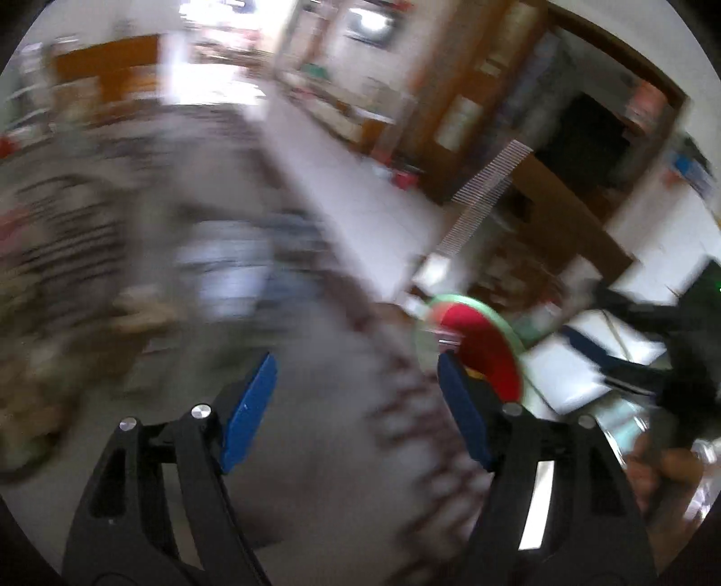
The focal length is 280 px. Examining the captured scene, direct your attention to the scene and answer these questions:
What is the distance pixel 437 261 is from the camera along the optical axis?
2.427ft

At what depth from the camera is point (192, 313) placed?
0.668ft

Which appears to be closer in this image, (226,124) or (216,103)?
(226,124)

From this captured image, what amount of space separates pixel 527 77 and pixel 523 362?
232.2 cm

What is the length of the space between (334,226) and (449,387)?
5.009 feet

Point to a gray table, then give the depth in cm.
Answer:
(314,472), 16.2 cm

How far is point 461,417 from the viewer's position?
8.2 cm

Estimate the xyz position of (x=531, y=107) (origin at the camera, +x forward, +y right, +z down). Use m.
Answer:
(1.909, 1.692, -1.712)

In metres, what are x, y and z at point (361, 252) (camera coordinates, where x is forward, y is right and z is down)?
(1.516, 0.015, -0.170)

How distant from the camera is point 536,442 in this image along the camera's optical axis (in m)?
0.055

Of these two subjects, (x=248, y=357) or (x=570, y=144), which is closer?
(x=248, y=357)

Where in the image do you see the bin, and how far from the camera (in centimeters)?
(490, 357), 49.4 centimeters

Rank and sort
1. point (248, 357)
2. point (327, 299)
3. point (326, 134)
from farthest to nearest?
point (326, 134) → point (327, 299) → point (248, 357)

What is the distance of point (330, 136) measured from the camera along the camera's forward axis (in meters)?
2.489

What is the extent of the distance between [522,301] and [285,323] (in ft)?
1.813

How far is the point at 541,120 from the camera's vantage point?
84.98 inches

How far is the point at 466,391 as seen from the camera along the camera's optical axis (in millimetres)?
83

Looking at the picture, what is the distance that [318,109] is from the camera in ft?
8.400

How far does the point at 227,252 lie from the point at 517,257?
1.883 feet
